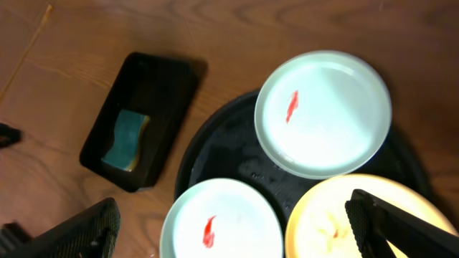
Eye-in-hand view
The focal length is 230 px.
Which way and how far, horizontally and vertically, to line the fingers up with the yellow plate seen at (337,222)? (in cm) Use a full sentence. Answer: Pointing the fingers straight at the yellow plate seen at (337,222) calls for a shift of 14.8 centimetres to the right and 17.5 centimetres down.
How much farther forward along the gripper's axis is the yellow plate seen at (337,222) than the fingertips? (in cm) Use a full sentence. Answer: The yellow plate seen at (337,222) lies ahead of the gripper tips, along the gripper axis, by 16.1 centimetres.
